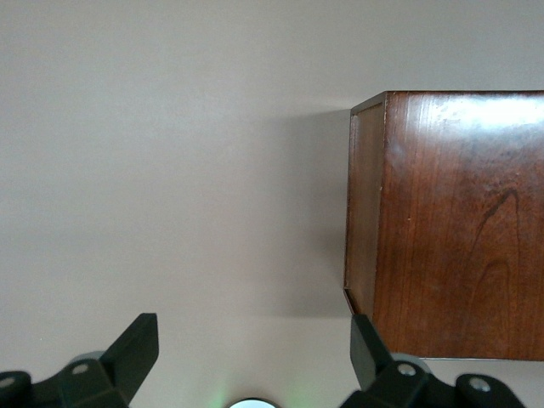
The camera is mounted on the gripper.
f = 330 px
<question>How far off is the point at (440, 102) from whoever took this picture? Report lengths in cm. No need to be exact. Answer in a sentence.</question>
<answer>Measured from the camera, the point at (440, 102) is 38 centimetres away.</answer>
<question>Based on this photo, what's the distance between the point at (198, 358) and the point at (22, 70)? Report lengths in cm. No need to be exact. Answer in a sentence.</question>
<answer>The vector from the point at (198, 358) to the point at (22, 70) has a length of 64 centimetres.</answer>
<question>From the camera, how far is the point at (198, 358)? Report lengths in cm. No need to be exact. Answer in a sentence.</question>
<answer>The z-distance from the camera to the point at (198, 358) is 68 centimetres.</answer>
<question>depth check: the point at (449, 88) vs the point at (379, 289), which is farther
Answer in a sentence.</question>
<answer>In this photo, of the point at (449, 88) and the point at (379, 289), the more distant one is the point at (449, 88).</answer>
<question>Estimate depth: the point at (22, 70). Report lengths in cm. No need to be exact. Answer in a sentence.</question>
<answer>The point at (22, 70) has a depth from the camera of 59 centimetres.</answer>
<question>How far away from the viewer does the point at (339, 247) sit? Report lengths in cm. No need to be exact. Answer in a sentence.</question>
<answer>The point at (339, 247) has a depth from the camera of 63 centimetres.</answer>
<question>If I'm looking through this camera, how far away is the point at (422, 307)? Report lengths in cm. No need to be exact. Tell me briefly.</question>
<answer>The point at (422, 307) sits 42 centimetres from the camera.</answer>
